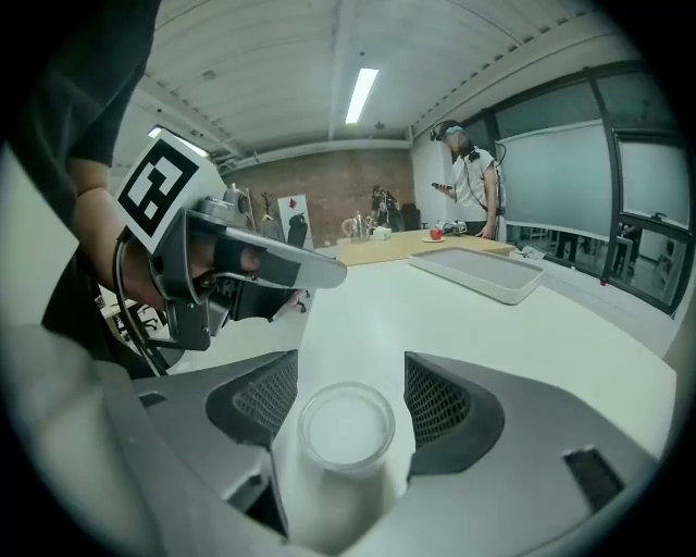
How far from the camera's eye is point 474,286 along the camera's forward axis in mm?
324

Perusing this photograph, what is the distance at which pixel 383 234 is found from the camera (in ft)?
3.919

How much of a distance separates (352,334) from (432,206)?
12.064 feet

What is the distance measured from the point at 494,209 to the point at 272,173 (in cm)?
385.4

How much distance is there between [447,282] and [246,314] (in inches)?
17.17

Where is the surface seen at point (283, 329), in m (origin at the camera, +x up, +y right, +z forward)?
(-0.561, -0.667, 1.565)

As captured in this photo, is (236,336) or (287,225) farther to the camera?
(287,225)

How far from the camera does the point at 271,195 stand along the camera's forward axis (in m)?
3.213

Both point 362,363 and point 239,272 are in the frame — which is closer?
point 239,272

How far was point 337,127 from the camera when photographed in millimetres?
2639

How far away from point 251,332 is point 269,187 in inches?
120.80

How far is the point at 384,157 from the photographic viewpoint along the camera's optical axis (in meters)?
3.255

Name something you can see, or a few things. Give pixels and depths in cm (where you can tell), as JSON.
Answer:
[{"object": "small translucent white cup", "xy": [346, 425]}, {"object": "shallow grey rectangular tray", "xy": [479, 272], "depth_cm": 38.6}]

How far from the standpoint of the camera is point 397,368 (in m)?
0.184

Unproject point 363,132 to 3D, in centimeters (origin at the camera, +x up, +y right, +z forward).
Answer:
(303.8, 32.2, 286.0)

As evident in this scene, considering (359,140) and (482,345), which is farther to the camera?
(359,140)

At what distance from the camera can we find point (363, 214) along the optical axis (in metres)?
3.643

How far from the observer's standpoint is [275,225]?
9.561ft
